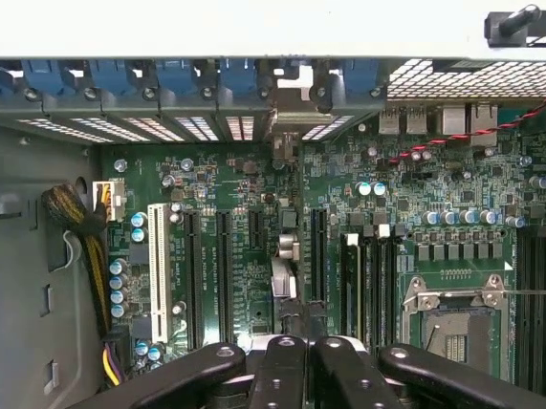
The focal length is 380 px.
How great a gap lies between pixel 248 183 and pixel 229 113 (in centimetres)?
10.6

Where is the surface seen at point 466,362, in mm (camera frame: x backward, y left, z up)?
(-257, -133, -109)

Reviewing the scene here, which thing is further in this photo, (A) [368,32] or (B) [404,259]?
(B) [404,259]

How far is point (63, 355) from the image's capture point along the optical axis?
0.200 m

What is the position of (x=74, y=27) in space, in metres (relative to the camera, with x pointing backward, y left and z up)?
(-0.090, 0.048, 0.043)

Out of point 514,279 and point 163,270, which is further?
point 514,279

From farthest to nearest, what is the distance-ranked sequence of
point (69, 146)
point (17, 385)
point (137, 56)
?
point (69, 146) → point (17, 385) → point (137, 56)

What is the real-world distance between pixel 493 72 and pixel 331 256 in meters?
0.140

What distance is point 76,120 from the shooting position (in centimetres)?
15.0

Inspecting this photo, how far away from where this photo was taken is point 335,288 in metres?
0.250

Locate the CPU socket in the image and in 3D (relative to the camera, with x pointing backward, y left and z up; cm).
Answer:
(456, 314), at (-25.4, -12.5, -7.5)

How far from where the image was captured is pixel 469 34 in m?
0.097

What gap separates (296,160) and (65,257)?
0.143m

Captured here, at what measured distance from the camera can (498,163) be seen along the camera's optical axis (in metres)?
0.253

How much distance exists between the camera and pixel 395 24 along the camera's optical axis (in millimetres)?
95

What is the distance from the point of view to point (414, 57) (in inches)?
3.84

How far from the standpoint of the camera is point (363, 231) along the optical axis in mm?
231

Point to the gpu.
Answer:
[284, 271]

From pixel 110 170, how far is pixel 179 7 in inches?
6.70
